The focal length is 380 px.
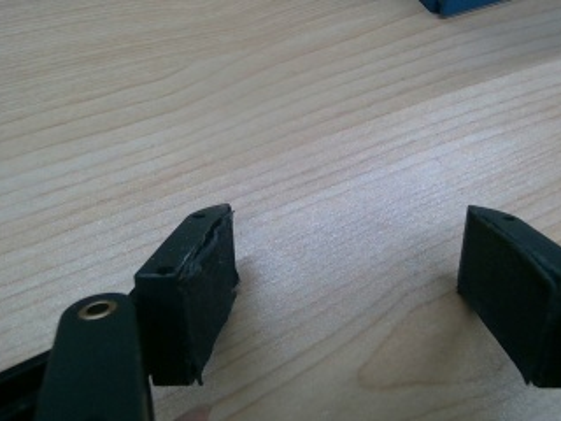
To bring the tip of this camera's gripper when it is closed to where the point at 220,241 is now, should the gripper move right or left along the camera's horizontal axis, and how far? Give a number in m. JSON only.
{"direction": "left", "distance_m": 0.031}

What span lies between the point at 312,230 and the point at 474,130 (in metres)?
0.07

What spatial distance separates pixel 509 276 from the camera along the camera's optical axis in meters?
0.07

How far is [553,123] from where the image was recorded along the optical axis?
0.13 metres

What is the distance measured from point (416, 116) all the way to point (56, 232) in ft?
0.41

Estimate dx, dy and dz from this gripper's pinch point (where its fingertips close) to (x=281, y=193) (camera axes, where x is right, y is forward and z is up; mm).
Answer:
(-18, 10, 13)

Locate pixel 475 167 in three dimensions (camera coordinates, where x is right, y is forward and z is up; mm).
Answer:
(65, 122, 14)

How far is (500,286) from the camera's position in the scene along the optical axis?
71 mm

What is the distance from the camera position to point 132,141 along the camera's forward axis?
138 millimetres

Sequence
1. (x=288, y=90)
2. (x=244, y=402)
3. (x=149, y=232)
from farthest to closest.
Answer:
(x=288, y=90) > (x=149, y=232) > (x=244, y=402)

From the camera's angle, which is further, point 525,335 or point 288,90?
point 288,90

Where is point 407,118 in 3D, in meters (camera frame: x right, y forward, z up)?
(0.046, 0.135, 0.033)

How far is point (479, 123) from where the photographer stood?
0.430 ft

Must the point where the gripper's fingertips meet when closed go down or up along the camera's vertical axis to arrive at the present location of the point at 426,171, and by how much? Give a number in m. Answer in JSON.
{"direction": "up", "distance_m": 0.021}

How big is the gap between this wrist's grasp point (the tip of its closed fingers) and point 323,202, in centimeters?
1.3

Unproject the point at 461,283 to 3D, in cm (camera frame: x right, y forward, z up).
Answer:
(5.0, 10.2, -2.0)

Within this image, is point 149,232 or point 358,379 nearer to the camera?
point 358,379

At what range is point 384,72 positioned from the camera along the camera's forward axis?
14.7cm

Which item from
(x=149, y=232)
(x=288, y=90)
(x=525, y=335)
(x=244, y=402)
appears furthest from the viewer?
(x=288, y=90)

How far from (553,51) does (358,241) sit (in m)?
0.12

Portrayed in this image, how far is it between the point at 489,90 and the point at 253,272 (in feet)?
0.37

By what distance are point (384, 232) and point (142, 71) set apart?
0.377ft

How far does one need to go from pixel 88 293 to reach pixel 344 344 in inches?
2.84

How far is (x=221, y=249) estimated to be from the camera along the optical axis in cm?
8.4

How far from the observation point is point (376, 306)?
10.2cm

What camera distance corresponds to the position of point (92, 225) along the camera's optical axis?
0.399 feet
